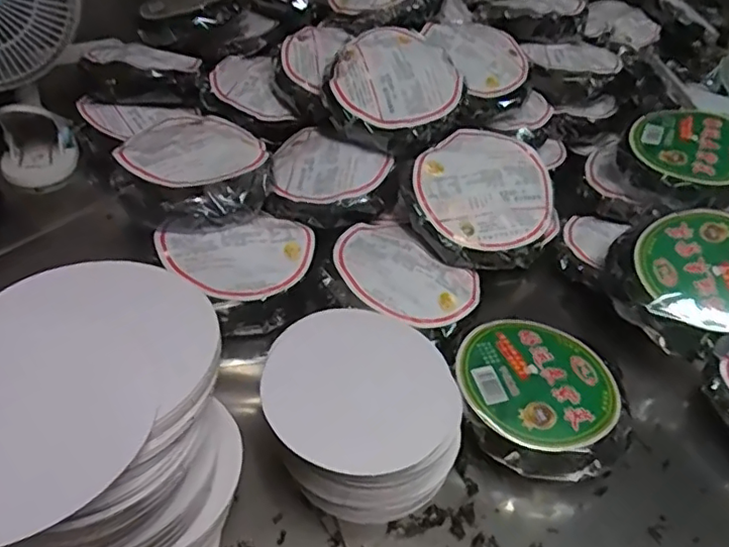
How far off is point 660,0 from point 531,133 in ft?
1.663

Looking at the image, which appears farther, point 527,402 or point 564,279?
point 564,279

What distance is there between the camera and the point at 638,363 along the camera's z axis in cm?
61.3

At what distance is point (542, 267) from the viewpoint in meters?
0.688

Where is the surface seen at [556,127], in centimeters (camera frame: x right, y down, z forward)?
(26.8, -20.3, 82.6)

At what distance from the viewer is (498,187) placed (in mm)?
610

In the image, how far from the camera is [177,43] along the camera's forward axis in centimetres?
77.2

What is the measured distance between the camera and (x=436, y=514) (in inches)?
18.13

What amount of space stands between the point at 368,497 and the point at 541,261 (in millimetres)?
378

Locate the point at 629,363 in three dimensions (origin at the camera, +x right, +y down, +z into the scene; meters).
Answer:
(0.275, 0.094, 0.615)

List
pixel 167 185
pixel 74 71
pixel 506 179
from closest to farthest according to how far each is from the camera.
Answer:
pixel 167 185, pixel 506 179, pixel 74 71

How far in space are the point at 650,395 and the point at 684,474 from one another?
96 mm

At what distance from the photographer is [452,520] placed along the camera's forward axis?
1.508 feet

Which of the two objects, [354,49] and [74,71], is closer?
[354,49]

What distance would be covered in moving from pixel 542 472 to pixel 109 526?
32.5 cm

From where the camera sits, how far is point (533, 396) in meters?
0.493

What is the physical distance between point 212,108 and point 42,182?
22.4 cm

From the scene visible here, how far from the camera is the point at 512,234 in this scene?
0.597m

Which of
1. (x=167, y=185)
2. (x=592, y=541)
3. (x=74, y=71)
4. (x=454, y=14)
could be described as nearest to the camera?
(x=592, y=541)

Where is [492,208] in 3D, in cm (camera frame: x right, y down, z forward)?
(13.0, -6.6, 60.3)

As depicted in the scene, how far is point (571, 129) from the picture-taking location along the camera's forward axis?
2.810 feet

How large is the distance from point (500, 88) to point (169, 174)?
1.328 ft
